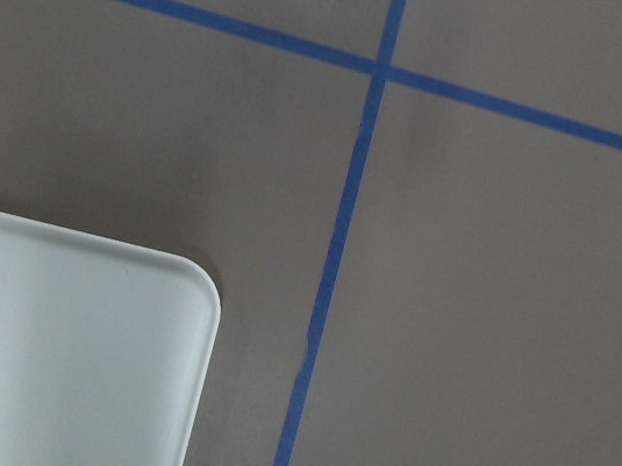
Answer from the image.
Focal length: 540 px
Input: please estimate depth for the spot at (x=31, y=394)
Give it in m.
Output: Around 0.337 metres.
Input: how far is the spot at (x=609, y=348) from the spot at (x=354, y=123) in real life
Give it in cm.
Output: Around 24.4 centimetres.
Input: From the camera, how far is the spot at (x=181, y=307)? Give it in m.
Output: Around 0.345 metres.
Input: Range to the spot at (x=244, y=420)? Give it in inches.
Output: Around 14.1 inches.
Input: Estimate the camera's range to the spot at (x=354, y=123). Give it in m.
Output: Around 0.358 metres.
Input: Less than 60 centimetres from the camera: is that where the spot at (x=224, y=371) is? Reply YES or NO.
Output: YES.
